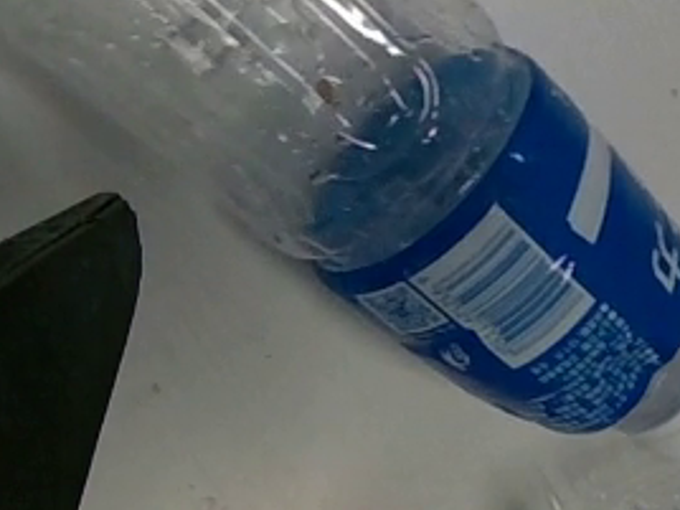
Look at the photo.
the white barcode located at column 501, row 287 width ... 2.1 cm
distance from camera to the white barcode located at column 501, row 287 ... 19.2 cm
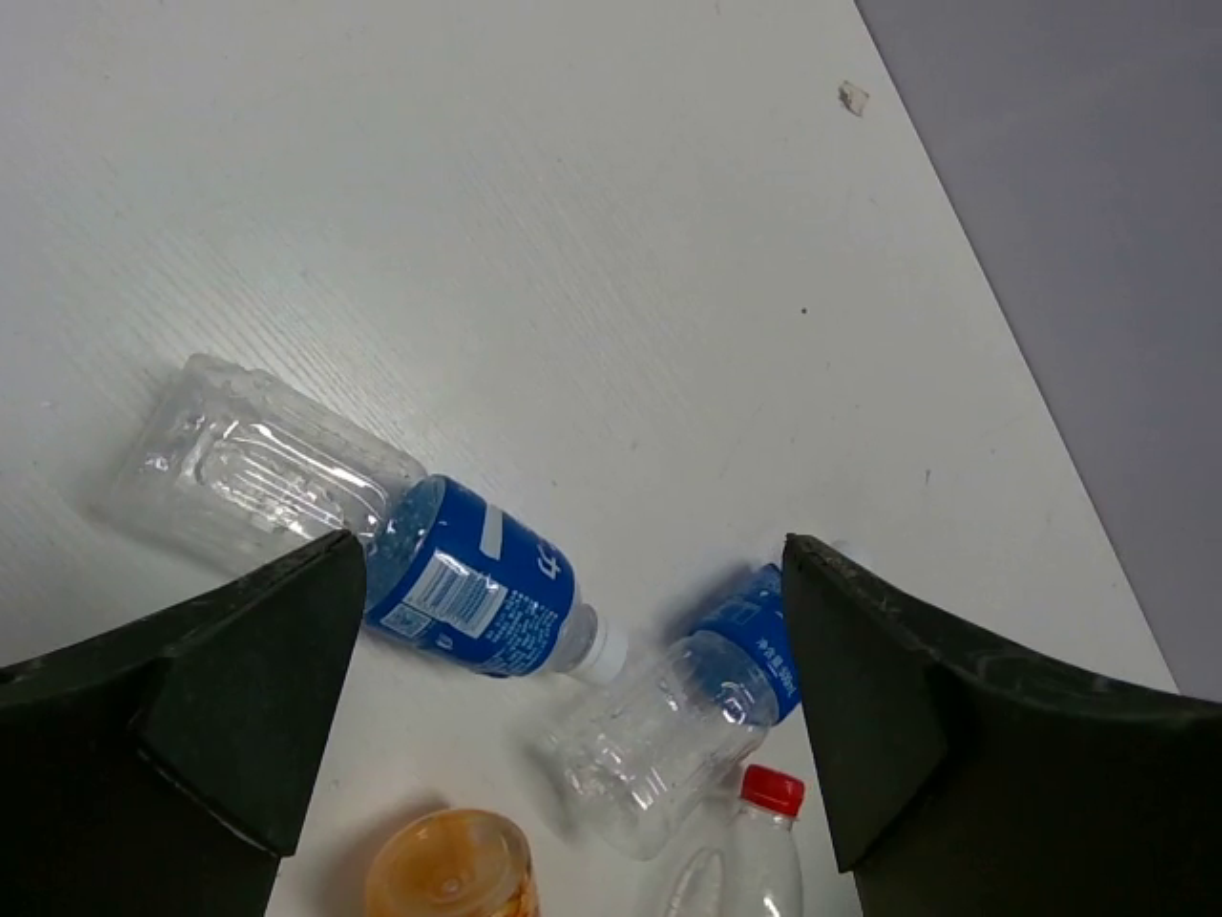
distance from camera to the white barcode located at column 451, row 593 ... 27.2 cm
